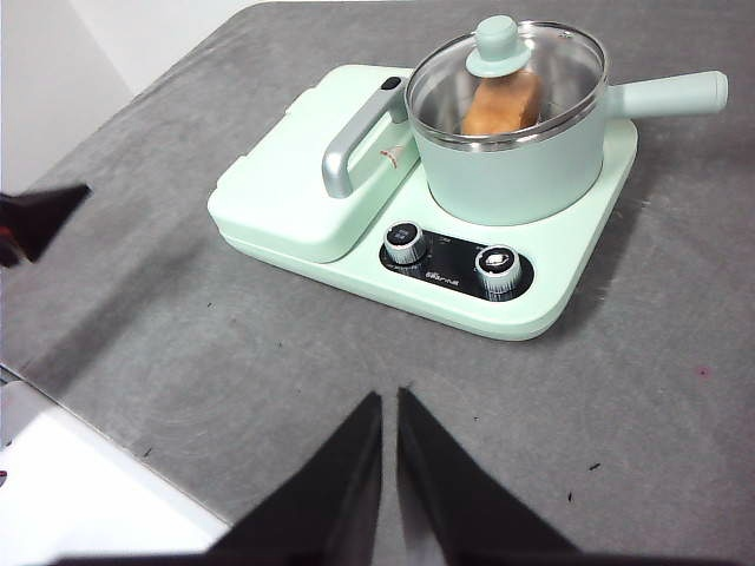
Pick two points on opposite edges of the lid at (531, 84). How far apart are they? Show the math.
Actual size ~ 15.0 cm
Endpoints: (408, 84), (605, 84)
Size in pixels = 605 - 408 = 197 px
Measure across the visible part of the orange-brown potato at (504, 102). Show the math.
Actual size ~ 5.4 cm
Endpoints: (471, 105), (540, 100)
Size in pixels = sqrt((540 - 471)**2 + (105 - 100)**2) = 69 px
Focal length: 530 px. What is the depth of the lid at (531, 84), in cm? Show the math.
Depth = focal length * actual size / size in pixels = 530 * 15.0 / 197 = 40.4 cm
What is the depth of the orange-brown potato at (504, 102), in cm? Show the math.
Depth = focal length * actual size / size in pixels = 530 * 5.4 / 69 = 41.5 cm
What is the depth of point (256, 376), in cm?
48.3
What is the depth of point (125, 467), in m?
0.460
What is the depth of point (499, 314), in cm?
39.2
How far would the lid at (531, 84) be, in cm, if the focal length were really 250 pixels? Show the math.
Depth = focal length * actual size / size in pixels = 250 * 15.0 / 197 = 19.0 cm
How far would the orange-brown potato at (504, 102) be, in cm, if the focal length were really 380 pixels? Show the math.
Depth = focal length * actual size / size in pixels = 380 * 5.4 / 69 = 29.7 cm
